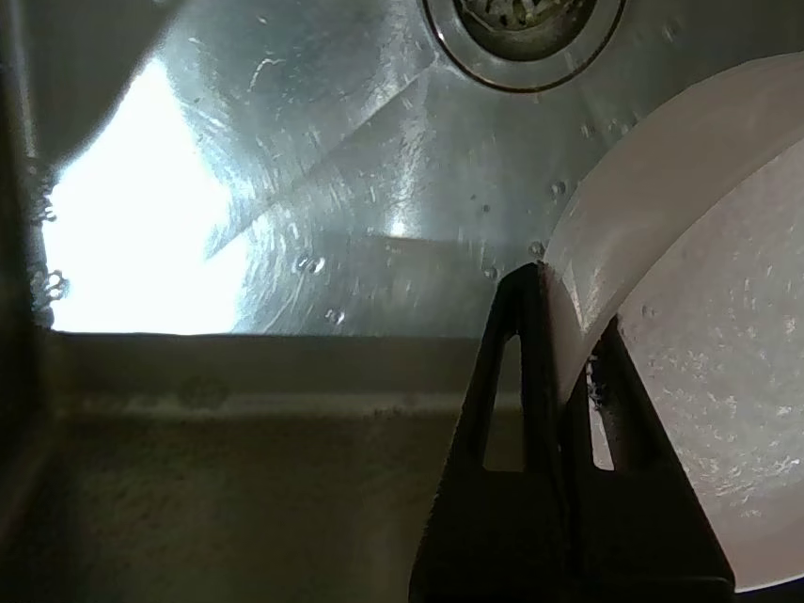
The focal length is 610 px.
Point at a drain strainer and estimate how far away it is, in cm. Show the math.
Position in the image: (521, 18)
Opposite edges: (433, 29), (613, 29)
Span in pixels = 613 - 433 = 180 px
True span ≈ 10.6 cm
Depth = focal length × true span / span in pixels = 610 × 10.6 / 180 = 35.9 cm
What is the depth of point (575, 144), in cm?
37.8
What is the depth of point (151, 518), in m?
0.31
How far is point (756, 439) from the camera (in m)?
0.17
